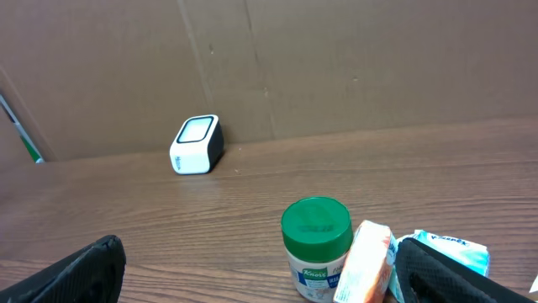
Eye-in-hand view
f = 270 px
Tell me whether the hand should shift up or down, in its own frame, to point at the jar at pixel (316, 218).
The gripper should go down.
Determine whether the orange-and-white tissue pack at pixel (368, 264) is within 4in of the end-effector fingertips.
no
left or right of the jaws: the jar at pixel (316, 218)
The jar at pixel (316, 218)? right.
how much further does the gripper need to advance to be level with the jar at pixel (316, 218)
About 13.4cm, forward only.
